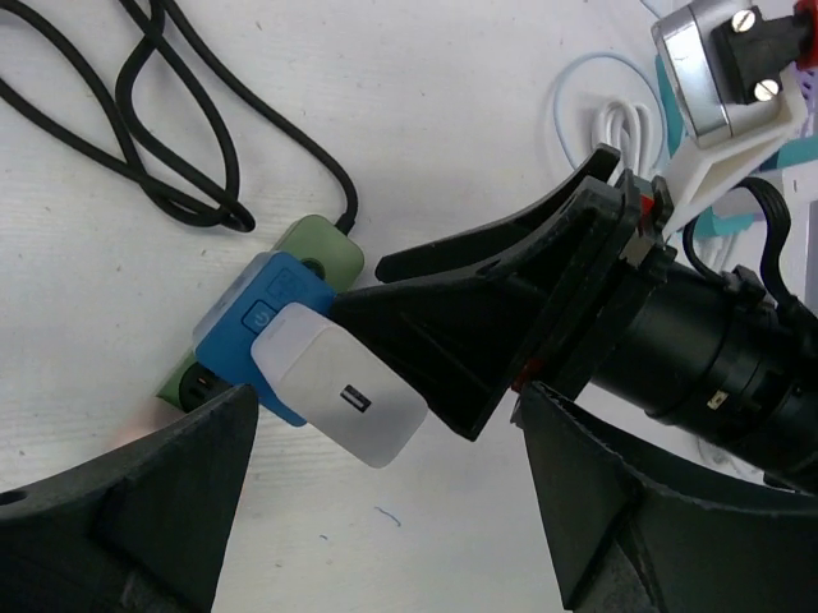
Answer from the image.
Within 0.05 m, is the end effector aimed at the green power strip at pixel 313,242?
no
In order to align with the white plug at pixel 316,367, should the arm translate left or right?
left
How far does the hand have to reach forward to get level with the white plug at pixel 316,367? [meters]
about 0.012 m
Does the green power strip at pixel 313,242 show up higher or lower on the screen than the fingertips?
higher
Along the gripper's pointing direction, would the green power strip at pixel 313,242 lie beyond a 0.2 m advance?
no
